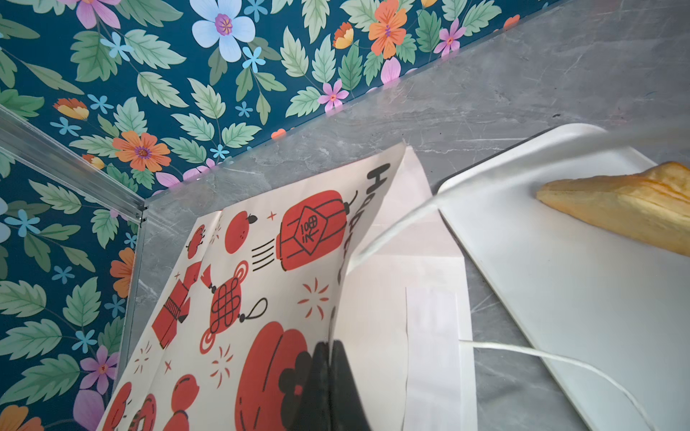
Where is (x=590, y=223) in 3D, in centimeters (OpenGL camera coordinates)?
(27.3, -0.5, -25.3)

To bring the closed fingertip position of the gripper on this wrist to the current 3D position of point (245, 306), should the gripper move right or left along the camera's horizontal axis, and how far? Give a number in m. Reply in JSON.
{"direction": "left", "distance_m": 0.053}

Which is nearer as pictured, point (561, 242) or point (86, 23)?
point (561, 242)

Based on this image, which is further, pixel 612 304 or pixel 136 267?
pixel 136 267

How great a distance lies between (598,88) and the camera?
1.108ft

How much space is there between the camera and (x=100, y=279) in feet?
1.395

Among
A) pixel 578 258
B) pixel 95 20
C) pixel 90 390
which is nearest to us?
pixel 578 258

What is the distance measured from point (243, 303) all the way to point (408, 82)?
18.11 inches

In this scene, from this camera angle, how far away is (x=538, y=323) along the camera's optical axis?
23.4 cm

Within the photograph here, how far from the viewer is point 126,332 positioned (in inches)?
15.36

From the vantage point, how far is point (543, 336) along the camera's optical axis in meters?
0.229

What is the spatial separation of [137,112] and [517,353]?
0.605 meters

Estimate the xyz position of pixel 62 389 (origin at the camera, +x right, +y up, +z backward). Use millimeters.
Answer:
(-366, -219, -326)

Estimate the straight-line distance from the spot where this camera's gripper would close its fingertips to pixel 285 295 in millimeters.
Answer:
45

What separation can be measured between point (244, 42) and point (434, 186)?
35.6cm

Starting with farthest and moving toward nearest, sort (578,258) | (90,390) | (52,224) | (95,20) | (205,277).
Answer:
1. (52,224)
2. (90,390)
3. (95,20)
4. (578,258)
5. (205,277)

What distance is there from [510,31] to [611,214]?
0.388m

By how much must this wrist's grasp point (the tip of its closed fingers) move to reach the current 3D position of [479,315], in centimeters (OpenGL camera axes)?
(15.7, -4.5, -15.9)

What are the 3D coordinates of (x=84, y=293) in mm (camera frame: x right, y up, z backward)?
(-403, -116, -393)

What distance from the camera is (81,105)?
373 mm

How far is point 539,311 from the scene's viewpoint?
0.238 meters

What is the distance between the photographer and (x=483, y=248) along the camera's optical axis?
278 mm

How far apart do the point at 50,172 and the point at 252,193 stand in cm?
33.4

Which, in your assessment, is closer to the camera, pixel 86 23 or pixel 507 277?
pixel 507 277

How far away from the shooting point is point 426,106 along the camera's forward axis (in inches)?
16.24

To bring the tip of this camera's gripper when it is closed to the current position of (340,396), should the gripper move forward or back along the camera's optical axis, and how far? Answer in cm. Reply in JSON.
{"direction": "back", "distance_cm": 2.7}

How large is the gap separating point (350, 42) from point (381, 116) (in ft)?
0.430
